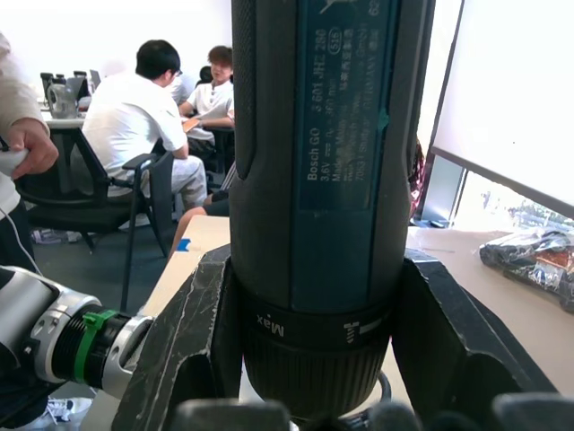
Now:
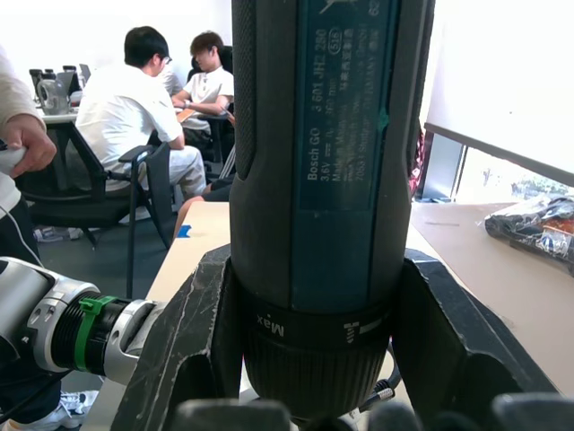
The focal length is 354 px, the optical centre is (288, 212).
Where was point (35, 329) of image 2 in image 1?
[38, 340]
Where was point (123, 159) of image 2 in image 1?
[126, 166]
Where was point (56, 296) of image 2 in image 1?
[59, 309]
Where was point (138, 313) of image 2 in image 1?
[138, 330]
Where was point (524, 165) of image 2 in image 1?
[522, 193]
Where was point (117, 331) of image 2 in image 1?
[117, 347]
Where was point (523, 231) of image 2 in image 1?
[516, 262]
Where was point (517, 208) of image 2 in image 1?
[511, 239]
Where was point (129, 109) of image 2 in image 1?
[136, 117]
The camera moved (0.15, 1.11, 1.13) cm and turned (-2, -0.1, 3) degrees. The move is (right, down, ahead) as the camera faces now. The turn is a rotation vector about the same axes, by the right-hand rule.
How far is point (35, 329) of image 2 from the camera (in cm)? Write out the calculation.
Match in image 1: (38, 340)
Lens distortion: small
Corrected for the turn = (38, 340) rotated by (2, 0.1, -3) degrees = (49, 339)
Disparity in x = 49 - 35 = 14 px
Pixels from centre = 49 - 288 = -239 px
Depth = (focal length * move right - pixels from centre * move ahead) / disparity = (354 * 0.15 - (-239) * 1.13) / 14 = (53.1 - (-270.07)) / 14 = 323.17 / 14 = 23.1 cm
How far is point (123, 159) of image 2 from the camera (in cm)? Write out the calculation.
Match in image 1: (126, 166)
Lens distortion: small
Corrected for the turn = (126, 166) rotated by (2, 0.1, -3) degrees = (123, 162)
Disparity in y = 162 - 159 = 3 px, too small to triangulate
Estimated depth ≈ 138.0 cm
